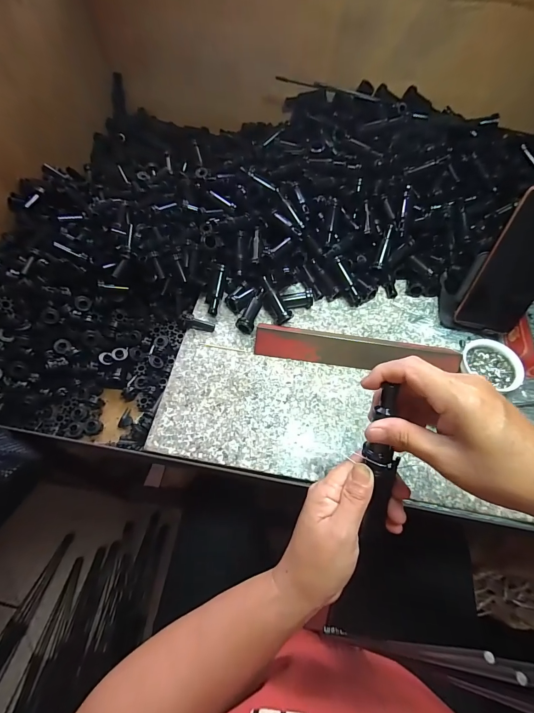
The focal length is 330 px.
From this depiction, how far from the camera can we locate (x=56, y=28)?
0.49m

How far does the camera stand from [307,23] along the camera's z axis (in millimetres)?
498

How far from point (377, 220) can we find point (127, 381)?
1.396 ft

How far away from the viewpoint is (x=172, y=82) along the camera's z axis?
0.62 metres

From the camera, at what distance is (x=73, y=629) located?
0.90m

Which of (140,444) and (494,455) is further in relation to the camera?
(140,444)

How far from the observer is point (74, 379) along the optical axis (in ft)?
1.35

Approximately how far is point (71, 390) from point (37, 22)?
0.49m

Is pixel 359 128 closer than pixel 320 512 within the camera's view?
No

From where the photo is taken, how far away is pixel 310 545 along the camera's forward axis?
23.9 centimetres

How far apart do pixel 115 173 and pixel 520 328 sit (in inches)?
25.43

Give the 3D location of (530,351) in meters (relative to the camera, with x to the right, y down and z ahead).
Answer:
(0.332, -0.005, 0.408)

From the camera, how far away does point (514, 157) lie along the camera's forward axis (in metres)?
0.54

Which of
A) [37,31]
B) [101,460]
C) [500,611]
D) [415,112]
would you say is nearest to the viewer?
[37,31]

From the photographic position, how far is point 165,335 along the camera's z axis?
1.476 feet

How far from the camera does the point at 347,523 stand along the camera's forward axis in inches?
9.35

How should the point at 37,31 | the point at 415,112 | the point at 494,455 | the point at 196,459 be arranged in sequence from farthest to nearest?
the point at 415,112 > the point at 37,31 > the point at 196,459 > the point at 494,455

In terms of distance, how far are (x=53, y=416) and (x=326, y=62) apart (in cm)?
63.7

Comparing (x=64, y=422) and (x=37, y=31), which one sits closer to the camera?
(x=64, y=422)

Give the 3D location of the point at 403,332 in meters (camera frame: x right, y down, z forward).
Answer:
(0.193, -0.032, 0.462)

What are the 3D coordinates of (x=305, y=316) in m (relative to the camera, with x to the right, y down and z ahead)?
(0.055, -0.055, 0.468)

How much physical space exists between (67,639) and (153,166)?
1198mm

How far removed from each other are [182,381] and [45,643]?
3.408 ft
